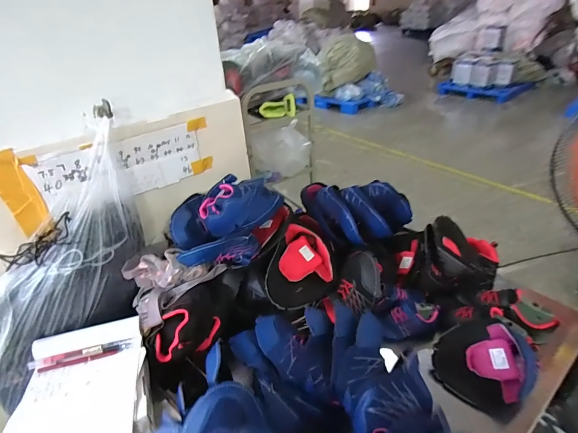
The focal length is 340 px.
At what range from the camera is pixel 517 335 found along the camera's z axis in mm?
657

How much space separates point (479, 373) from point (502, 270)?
1.692m

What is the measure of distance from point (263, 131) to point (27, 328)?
2.971 feet

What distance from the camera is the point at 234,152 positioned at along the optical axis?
939 millimetres

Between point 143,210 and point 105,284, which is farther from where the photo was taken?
point 143,210

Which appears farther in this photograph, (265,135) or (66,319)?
(265,135)

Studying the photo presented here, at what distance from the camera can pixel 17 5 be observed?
2.193 feet

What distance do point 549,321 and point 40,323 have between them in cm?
102.6

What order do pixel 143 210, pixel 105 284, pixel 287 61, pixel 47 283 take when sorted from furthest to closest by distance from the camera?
pixel 287 61
pixel 143 210
pixel 105 284
pixel 47 283

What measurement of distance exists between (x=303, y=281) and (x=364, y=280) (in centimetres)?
14.6

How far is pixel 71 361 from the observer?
647 mm

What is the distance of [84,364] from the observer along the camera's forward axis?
25.37 inches

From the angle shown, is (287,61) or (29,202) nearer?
(29,202)

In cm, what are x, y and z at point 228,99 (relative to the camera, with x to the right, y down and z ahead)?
(-15.6, -30.4, 87.3)

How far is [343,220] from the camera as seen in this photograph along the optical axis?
0.866 m

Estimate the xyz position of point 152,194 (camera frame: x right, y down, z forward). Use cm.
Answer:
(-33.9, -5.4, 83.6)

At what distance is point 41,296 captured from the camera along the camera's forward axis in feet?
2.135

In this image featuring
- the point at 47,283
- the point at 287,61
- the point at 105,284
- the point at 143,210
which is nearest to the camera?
the point at 47,283

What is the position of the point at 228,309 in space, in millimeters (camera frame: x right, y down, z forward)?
(-136, 211, 761)

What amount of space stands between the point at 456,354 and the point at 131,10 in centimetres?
105.8

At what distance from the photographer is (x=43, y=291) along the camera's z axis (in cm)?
65.0

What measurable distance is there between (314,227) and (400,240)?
26.9 cm

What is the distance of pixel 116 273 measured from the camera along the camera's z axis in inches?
28.70
